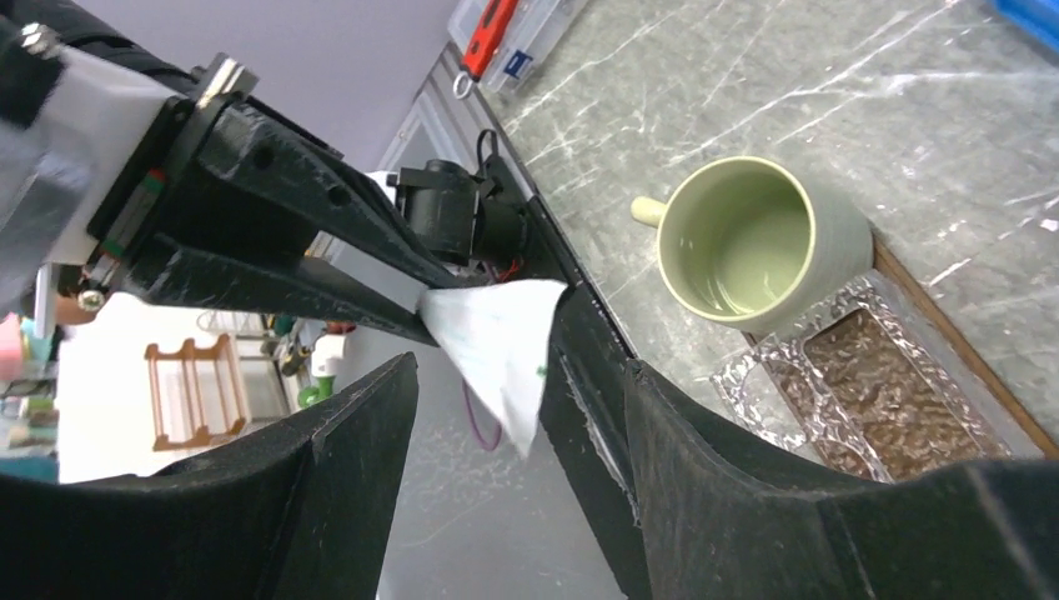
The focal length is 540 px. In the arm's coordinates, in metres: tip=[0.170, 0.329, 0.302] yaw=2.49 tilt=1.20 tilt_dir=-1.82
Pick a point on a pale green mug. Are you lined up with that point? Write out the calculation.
Pale green mug: at (762, 234)
Going straight down, the gripper lands at: (518, 365)
Error right in the picture: about -0.034 m, after correcting for the viewing angle (in raw pixels, the point is right of the landing spot)
Error up in the picture: about 0.095 m
Picture right, in the arm's axes = (cos(yaw), sin(yaw)) = (cos(2.49), sin(2.49)) = (-0.795, 0.606)
Picture up, in the arm's axes = (-sin(yaw), cos(yaw)) = (-0.606, -0.795)
Move = error right * picture right + error up * picture up = -0.034 * (-0.795, 0.606) + 0.095 * (-0.606, -0.795) = (-0.031, -0.096) m
Goal = tip + move = (0.170, 0.329) + (-0.031, -0.096) = (0.139, 0.233) m
Length of the move = sqrt((-0.031)^2 + (-0.096)^2) = 0.101 m
Lined up (within 0.02 m)? 0.101 >= 0.02, so no
